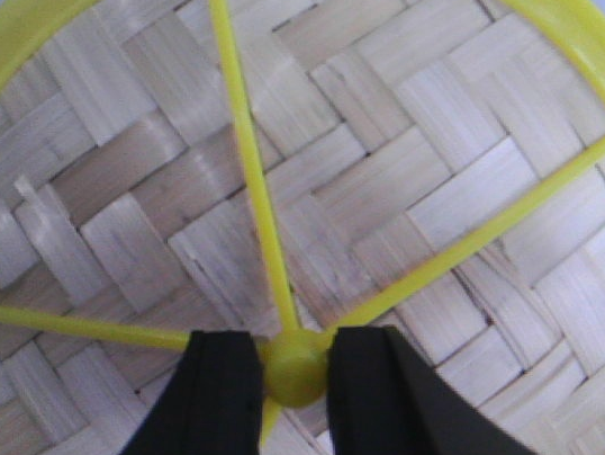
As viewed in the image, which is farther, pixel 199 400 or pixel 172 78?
pixel 172 78

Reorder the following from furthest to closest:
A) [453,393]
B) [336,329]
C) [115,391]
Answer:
[115,391] → [336,329] → [453,393]

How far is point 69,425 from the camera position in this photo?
0.453 ft

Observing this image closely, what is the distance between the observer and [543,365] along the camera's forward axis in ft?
0.468

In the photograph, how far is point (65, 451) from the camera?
0.140 metres

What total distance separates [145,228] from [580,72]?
112 millimetres

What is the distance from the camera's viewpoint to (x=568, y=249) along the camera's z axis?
5.50 inches

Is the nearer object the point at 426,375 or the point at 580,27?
the point at 426,375

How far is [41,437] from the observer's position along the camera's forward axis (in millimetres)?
140

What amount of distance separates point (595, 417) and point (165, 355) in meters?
0.115

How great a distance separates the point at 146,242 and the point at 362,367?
5.9 cm

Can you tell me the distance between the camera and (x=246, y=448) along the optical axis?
82 millimetres

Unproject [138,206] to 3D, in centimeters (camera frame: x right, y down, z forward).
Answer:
(-3.8, -0.5, 12.9)

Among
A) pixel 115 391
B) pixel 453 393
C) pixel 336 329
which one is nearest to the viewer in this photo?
pixel 453 393

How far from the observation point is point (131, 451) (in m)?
0.080

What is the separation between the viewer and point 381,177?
129mm

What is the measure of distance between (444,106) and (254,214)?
0.052 metres

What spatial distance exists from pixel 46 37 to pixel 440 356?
121 mm

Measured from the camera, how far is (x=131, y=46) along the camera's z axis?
130 mm

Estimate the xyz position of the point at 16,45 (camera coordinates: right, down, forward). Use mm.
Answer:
(-69, -44, 132)

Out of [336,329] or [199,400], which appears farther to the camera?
[336,329]

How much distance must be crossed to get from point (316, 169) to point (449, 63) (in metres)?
0.041

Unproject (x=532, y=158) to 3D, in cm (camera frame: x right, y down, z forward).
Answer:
(5.5, -1.7, 13.6)
